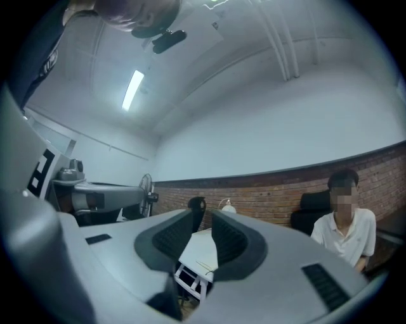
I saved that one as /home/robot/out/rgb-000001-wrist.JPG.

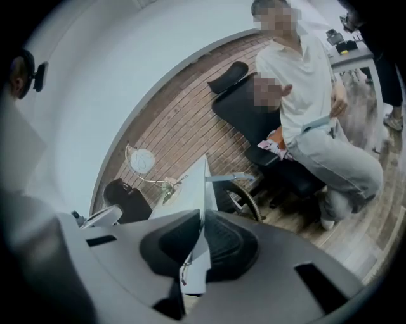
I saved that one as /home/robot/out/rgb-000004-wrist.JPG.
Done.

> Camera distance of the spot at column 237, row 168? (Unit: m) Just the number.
0.91
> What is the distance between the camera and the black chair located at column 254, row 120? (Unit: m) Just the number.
0.62
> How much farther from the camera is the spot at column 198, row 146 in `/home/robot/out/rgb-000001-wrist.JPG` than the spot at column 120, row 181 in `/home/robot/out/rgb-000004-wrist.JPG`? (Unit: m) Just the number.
1.08
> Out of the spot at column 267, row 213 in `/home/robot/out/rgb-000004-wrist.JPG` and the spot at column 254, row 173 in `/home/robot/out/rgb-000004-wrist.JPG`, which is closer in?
spot at column 267, row 213 in `/home/robot/out/rgb-000004-wrist.JPG`
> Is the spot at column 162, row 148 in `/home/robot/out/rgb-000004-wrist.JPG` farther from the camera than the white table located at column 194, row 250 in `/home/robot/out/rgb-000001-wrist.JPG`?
yep
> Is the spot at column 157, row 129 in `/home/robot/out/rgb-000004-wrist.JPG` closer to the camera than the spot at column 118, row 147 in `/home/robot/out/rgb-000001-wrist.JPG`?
yep
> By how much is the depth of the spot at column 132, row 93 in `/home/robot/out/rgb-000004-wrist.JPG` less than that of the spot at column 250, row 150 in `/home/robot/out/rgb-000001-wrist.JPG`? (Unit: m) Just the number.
0.53
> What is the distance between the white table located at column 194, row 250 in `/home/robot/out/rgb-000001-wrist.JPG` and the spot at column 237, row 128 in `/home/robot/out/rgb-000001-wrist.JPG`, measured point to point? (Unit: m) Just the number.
1.48
